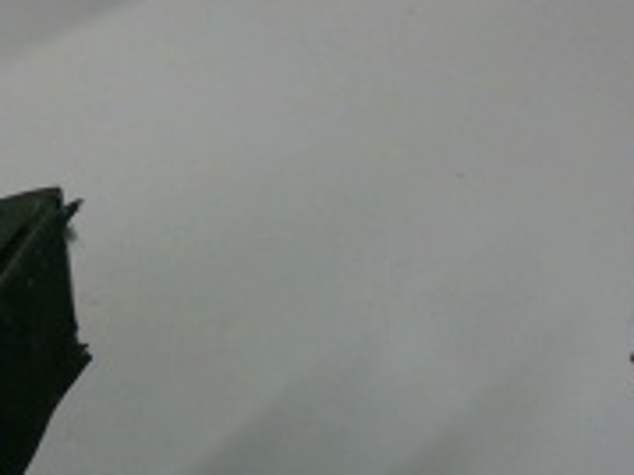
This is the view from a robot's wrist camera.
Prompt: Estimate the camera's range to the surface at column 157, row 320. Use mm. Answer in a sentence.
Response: Measured from the camera, the surface at column 157, row 320 is 151 millimeters away.

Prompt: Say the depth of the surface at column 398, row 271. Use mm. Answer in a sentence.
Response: From the lens, the surface at column 398, row 271 is about 159 millimeters away.

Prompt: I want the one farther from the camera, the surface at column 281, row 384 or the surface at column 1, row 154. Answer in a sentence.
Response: Of the surface at column 281, row 384 and the surface at column 1, row 154, the camera is farther from the surface at column 1, row 154.

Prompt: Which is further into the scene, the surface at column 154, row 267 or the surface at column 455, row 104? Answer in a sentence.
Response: Between the surface at column 154, row 267 and the surface at column 455, row 104, the object deeper in the scene is the surface at column 455, row 104.

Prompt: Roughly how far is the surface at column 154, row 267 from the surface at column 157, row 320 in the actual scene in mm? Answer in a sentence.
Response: From the surface at column 154, row 267 to the surface at column 157, row 320 it is 13 millimeters.

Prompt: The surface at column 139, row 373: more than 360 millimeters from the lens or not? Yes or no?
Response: no

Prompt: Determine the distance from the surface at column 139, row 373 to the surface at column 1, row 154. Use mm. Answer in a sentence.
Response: The 3D distance between the surface at column 139, row 373 and the surface at column 1, row 154 comes to 69 millimeters.

